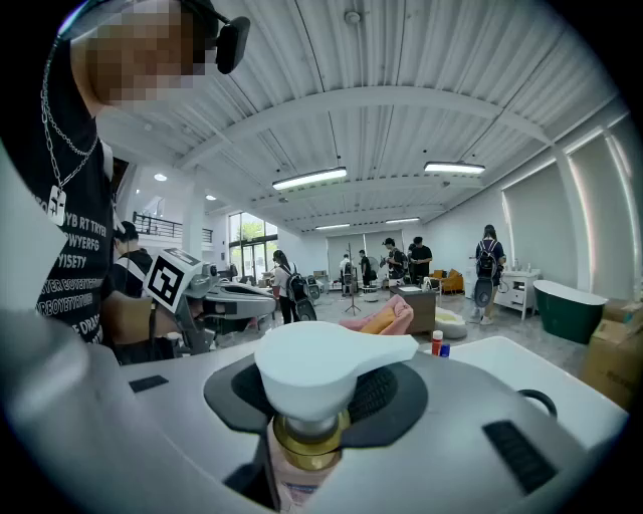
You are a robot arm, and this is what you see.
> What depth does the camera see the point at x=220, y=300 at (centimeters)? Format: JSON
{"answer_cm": 18.6}
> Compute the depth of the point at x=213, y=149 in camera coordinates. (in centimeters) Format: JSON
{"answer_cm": 120.6}
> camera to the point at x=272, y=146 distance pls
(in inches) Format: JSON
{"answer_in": 63.7}
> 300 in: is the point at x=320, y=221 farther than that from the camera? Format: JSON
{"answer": false}
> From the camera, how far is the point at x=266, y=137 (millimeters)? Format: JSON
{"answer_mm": 1439}
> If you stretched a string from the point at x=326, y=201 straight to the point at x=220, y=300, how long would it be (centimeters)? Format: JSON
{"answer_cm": 371.9}
